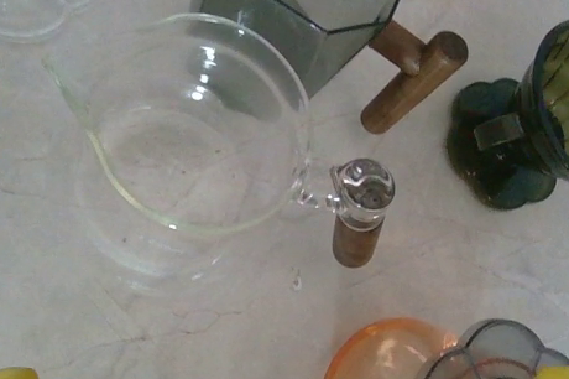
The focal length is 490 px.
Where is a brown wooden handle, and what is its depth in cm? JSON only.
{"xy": [444, 53], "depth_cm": 22.3}
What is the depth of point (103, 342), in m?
0.237
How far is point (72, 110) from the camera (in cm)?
25.0
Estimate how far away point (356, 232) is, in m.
0.204
